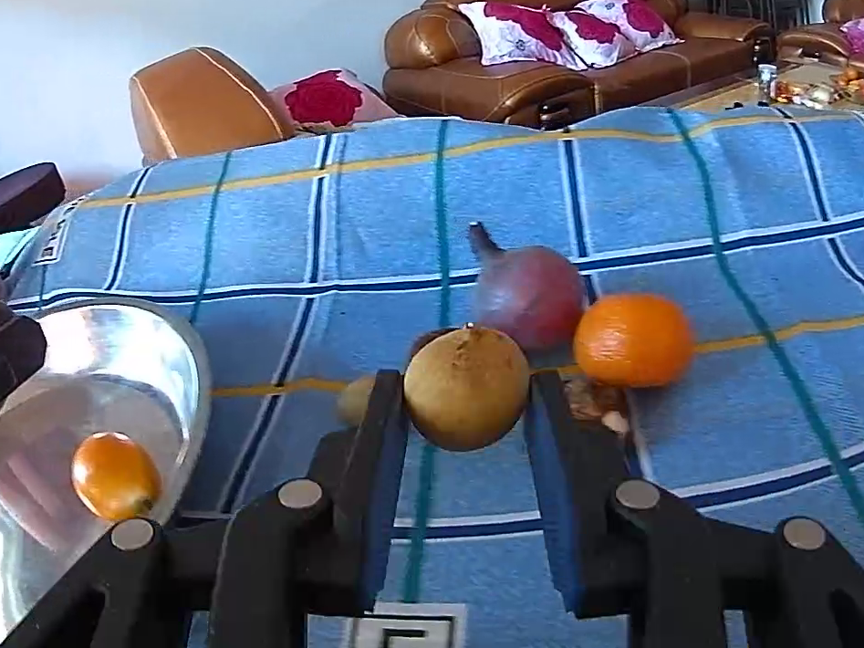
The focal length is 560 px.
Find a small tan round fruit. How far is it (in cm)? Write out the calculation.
Pixel: (467, 381)
Opposite edges: (409, 411), (528, 366)
Size in the image = √((528 − 409)² + (411 − 366)²) = 127 px
Physical size ≈ 2.6 cm
Depth = focal length × physical size ÷ size in the image = 560 × 2.6 ÷ 127 = 11.5 cm
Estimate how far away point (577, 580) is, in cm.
6.3
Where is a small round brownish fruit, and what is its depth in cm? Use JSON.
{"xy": [113, 473], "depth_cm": 17.5}
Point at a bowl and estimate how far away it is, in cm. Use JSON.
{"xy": [123, 365], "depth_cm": 26.7}
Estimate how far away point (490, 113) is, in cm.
202.0
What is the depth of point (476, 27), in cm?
237.0
